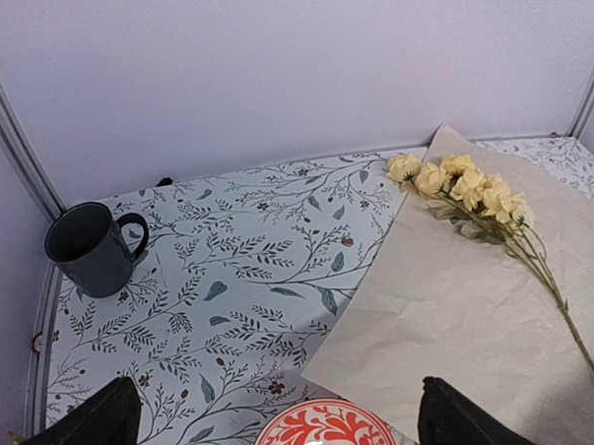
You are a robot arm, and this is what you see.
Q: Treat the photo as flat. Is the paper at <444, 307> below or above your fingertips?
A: In the photo, the paper at <444, 307> is above the fingertips.
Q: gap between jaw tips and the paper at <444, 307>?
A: Close to 31.6 cm.
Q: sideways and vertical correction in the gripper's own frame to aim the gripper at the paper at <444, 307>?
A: It's 19.0 cm right and 13.8 cm down in the gripper's frame.
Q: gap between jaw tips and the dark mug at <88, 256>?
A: Close to 29.7 cm.
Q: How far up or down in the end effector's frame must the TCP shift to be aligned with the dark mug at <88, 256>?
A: The gripper should go 7.1 cm down.
